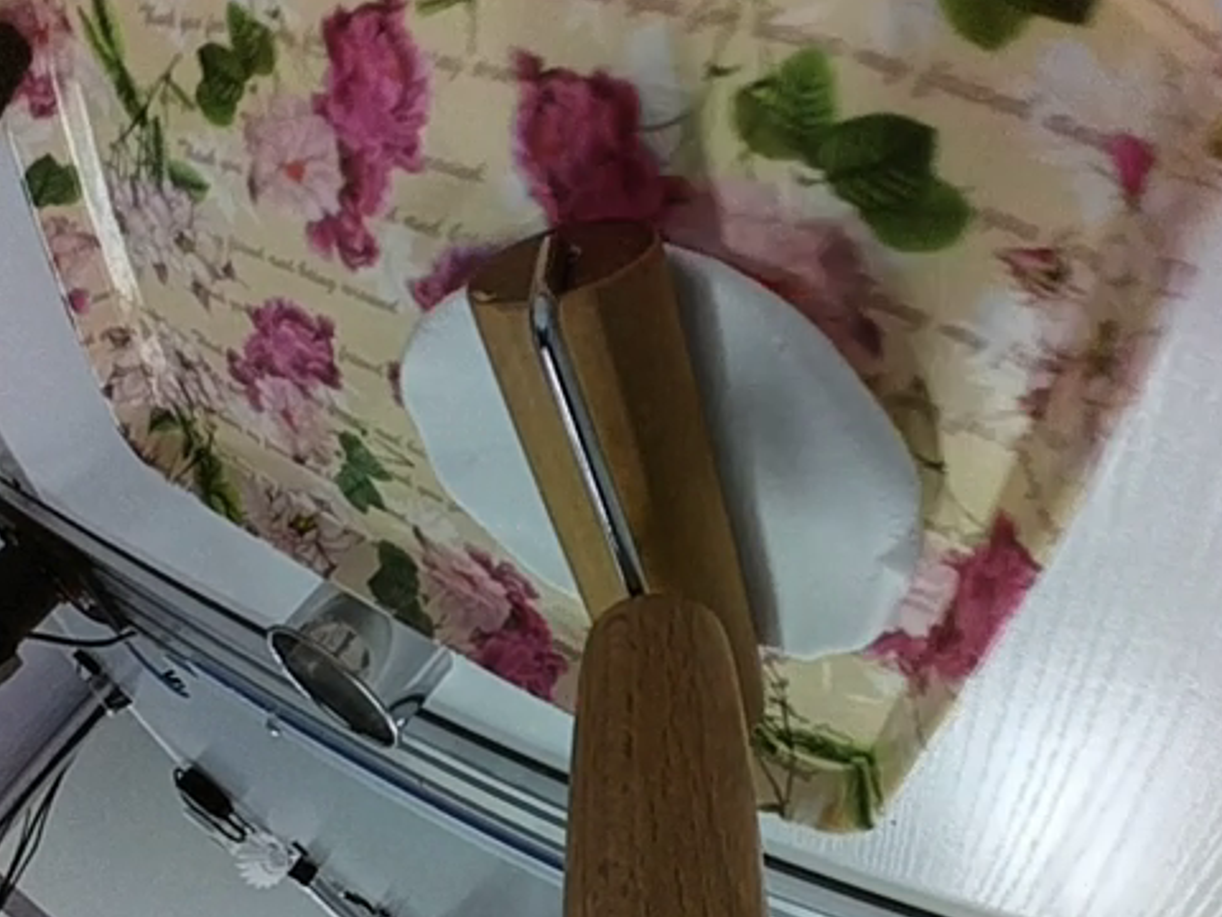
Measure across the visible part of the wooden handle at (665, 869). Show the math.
True size ≈ 2.3 cm
Edges: (568, 869), (759, 869)
Size in the image = 759 - 568 = 191 px
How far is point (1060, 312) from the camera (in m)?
0.12
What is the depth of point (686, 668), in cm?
11.9
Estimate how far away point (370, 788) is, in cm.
44.5
